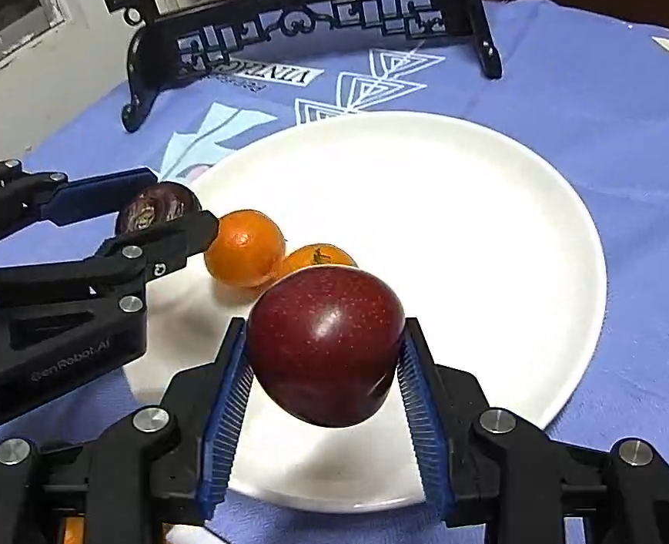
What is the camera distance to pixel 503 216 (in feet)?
0.869

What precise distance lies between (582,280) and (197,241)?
0.575 feet

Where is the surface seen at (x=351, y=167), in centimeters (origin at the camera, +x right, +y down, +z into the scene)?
(1.2, -7.1, 31.9)

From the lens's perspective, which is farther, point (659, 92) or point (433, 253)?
point (659, 92)

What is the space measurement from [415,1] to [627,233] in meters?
0.315

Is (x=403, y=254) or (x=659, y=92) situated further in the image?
(x=659, y=92)

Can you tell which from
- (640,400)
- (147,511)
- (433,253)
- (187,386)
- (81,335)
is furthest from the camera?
(433,253)

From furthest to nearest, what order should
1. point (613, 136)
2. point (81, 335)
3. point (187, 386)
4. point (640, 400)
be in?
point (613, 136)
point (640, 400)
point (81, 335)
point (187, 386)

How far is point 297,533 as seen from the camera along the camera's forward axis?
186 mm

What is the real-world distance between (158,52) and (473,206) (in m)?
0.396

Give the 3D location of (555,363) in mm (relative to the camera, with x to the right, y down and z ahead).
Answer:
(95, 42, 187)

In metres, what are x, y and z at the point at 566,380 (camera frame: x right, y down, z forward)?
(0.092, 0.046, 0.172)

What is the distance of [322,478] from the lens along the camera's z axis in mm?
184

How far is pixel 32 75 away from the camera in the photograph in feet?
3.462

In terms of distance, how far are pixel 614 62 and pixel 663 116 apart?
102 mm

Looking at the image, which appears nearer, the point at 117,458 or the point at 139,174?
the point at 117,458

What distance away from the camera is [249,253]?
0.804ft

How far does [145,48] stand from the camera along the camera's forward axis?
1.463 ft

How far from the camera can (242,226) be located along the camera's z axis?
0.816 feet

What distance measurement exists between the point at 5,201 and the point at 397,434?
19.1 cm

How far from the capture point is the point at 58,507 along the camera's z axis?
6.4 cm

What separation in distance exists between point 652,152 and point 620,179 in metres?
0.045

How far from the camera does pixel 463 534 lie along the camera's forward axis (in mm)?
172
